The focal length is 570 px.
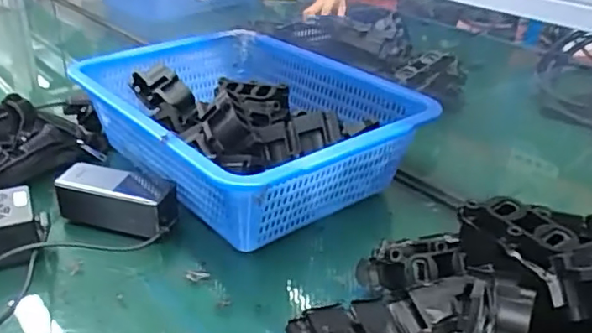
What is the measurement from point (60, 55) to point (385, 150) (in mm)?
1847

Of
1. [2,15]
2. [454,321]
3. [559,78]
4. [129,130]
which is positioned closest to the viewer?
[454,321]

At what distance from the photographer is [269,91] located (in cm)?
73.7

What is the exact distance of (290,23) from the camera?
45.31 inches

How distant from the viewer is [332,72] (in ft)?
2.597

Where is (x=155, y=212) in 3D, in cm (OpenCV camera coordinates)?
(-15.2, 5.0, 59.7)

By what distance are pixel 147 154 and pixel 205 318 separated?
0.251 m

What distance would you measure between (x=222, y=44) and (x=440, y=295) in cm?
57.3

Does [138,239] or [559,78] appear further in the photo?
[559,78]

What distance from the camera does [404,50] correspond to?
3.603 feet

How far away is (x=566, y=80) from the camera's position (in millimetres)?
1031

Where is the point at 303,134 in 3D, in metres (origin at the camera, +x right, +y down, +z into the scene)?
(0.006, -0.035, 0.635)

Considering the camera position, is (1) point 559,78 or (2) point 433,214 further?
(1) point 559,78

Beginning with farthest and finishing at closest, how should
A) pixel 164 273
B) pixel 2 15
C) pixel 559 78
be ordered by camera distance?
1. pixel 2 15
2. pixel 559 78
3. pixel 164 273

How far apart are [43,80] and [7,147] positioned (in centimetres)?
129.3

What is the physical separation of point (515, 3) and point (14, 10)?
4.971ft

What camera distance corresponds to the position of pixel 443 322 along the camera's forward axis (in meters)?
0.469

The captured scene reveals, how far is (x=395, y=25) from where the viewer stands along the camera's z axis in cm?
116.4

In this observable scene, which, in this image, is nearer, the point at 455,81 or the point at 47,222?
the point at 47,222

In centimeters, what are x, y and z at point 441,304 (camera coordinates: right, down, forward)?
(11.8, 11.5, 48.0)

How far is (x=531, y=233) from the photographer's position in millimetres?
479

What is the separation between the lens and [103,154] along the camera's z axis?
30.46 inches

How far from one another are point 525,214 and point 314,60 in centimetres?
39.8
